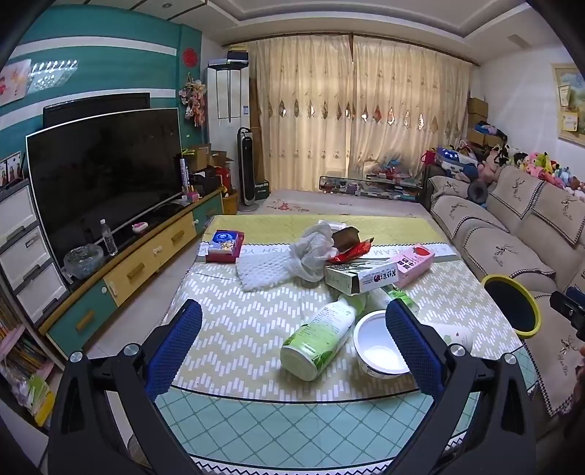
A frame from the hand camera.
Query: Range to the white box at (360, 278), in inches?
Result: 11.1 inches.
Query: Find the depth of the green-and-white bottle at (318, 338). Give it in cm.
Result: 23.0 centimeters.
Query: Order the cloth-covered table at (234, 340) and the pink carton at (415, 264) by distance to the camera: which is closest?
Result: The cloth-covered table.
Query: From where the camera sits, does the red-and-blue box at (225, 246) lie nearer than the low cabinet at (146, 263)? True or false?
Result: True.
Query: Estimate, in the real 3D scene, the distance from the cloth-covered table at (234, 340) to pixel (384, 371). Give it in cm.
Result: 19.9 centimeters.
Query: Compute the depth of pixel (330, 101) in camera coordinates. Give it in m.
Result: 2.445 meters.
